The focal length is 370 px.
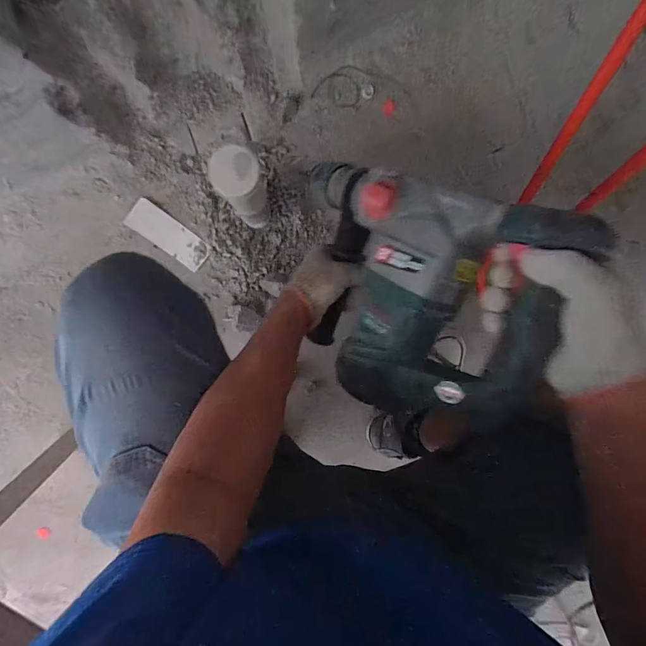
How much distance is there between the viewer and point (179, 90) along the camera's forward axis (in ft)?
1.936

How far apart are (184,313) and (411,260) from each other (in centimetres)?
23.7

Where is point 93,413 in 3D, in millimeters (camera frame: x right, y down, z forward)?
(-214, 85, 345)

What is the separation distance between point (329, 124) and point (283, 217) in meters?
0.181

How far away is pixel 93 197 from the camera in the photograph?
23.54 inches

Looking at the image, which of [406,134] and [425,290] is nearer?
[425,290]

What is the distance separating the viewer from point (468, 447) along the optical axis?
1.193ft

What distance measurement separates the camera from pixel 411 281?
0.355m

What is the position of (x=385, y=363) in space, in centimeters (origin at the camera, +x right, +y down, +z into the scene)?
(6.6, 4.3, 38.7)

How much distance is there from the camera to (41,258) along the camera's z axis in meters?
0.631

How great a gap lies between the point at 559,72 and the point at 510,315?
1.494ft

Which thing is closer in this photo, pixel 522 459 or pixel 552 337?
pixel 552 337

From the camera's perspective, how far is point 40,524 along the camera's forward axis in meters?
0.746

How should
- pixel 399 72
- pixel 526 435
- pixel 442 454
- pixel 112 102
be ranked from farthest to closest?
pixel 399 72
pixel 112 102
pixel 442 454
pixel 526 435

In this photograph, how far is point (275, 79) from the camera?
61.5cm

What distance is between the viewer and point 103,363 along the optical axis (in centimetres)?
33.8

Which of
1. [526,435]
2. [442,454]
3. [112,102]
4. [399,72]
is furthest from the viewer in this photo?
[399,72]

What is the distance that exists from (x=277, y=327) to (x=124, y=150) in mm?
425

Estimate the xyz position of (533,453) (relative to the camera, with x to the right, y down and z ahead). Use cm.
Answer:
(18.8, 11.7, 33.1)

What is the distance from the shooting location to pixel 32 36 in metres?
0.361

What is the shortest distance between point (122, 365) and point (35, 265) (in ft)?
1.474

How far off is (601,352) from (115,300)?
15.81 inches

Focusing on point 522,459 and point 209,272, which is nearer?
point 522,459
